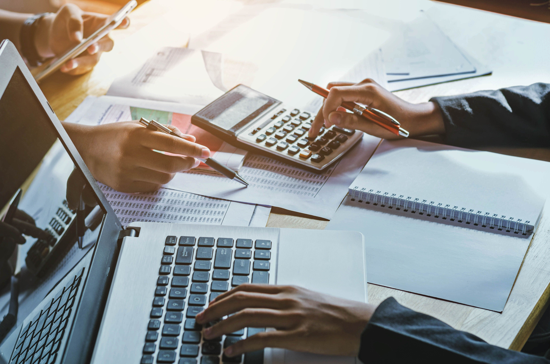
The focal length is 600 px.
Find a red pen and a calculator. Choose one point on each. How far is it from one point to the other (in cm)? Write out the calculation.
Red pen: at (364, 111), depth ≈ 67.5 cm
Calculator: at (273, 129), depth ≈ 68.3 cm
Offset across the image ≈ 10.3 cm
Depth offset = 68.3 - 67.5 = 0.8 cm
Straight-line distance = sqrt(offset across the image^2 + depth offset^2) = sqrt(10.3^2 + 0.8^2) = 10.3 cm
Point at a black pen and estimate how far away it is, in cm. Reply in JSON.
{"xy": [206, 161], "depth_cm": 64.5}
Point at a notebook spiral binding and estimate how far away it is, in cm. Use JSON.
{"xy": [440, 210], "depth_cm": 57.2}
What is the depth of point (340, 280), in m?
0.508
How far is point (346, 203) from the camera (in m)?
0.602
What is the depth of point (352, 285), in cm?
50.5
